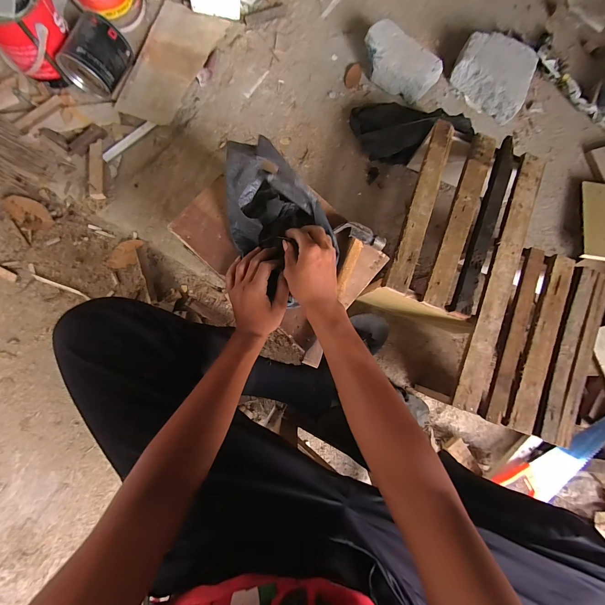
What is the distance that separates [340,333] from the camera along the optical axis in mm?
378

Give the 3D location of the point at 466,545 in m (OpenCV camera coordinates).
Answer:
(0.139, 0.206, 0.248)

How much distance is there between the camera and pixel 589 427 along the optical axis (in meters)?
0.70

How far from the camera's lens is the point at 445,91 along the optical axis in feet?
2.71

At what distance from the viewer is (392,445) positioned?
319mm

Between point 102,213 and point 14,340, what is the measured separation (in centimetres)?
35.1

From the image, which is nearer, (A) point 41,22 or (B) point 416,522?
(B) point 416,522

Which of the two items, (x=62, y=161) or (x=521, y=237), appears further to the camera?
(x=62, y=161)

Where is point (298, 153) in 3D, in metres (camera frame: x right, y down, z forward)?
(-0.010, -0.380, 0.750)

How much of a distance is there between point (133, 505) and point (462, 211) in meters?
0.68

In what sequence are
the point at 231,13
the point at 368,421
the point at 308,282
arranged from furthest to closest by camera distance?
the point at 231,13 > the point at 308,282 > the point at 368,421

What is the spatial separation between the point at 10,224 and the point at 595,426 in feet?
4.83

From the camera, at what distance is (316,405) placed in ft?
1.98

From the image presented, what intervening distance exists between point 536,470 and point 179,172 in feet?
3.89

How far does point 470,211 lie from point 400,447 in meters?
0.49

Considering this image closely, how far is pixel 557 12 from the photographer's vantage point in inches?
34.94

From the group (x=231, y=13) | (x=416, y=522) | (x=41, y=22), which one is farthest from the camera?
(x=231, y=13)

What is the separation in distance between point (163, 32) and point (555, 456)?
4.775ft

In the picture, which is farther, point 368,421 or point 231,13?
point 231,13

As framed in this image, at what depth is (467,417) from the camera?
72.7cm

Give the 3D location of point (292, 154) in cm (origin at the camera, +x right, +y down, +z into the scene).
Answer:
(-2.5, -37.8, 74.7)

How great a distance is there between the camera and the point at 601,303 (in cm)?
59.1

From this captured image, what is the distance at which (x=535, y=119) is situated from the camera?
83.7cm
